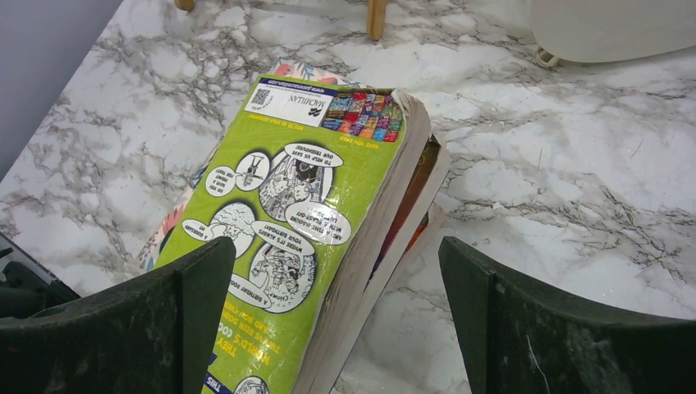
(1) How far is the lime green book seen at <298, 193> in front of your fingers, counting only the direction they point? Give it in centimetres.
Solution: Still 5.2 cm.
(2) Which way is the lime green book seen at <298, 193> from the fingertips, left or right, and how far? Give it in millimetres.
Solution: Around 22 mm to the left.
